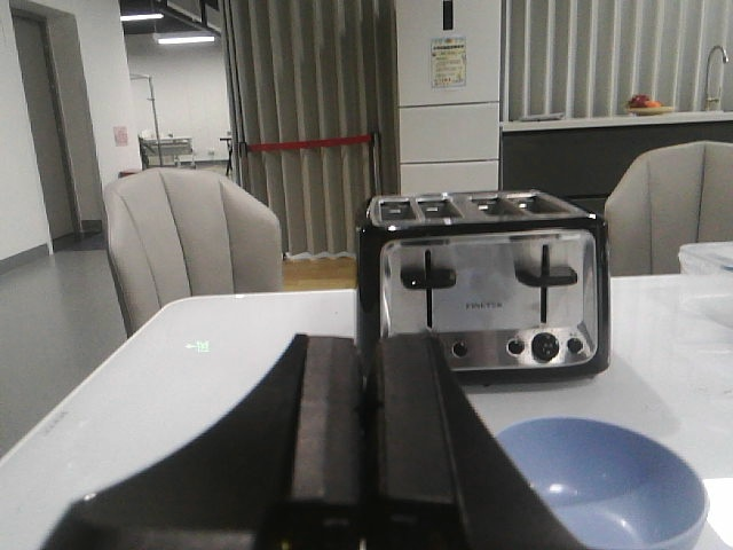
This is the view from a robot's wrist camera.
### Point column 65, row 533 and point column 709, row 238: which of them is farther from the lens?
Point column 709, row 238

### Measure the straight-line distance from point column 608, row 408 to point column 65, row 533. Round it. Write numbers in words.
Fifty-six centimetres

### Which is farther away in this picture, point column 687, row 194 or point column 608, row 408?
Point column 687, row 194

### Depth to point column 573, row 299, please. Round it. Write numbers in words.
Fifty-six centimetres

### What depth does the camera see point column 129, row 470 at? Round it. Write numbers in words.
Forty-eight centimetres

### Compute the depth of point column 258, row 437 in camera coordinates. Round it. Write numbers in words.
Eight centimetres

